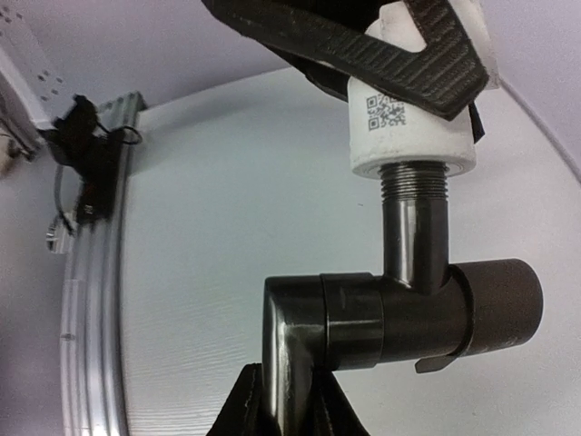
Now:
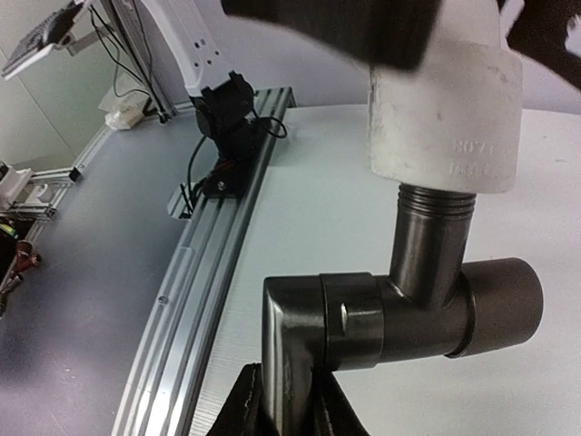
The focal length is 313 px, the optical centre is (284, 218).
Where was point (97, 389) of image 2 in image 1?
out of view
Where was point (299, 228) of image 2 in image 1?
[168, 230]
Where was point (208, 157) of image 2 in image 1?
[71, 184]
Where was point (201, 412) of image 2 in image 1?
[135, 433]
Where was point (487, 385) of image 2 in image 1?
hidden
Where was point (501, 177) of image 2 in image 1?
moved
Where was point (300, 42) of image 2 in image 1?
[137, 44]
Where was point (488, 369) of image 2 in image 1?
hidden
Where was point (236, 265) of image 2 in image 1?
[121, 283]
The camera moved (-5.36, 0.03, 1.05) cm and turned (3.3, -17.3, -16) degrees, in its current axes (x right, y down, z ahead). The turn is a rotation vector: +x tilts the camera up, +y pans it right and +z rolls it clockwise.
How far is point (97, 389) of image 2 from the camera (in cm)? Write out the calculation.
Match in image 1: out of view, so can't triangulate
Depth by eye ≈ 32.9 cm
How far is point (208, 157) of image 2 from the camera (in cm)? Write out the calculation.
Match in image 1: (71, 184)
Lens distortion: too large to triangulate
Depth by eye ≈ 57.2 cm
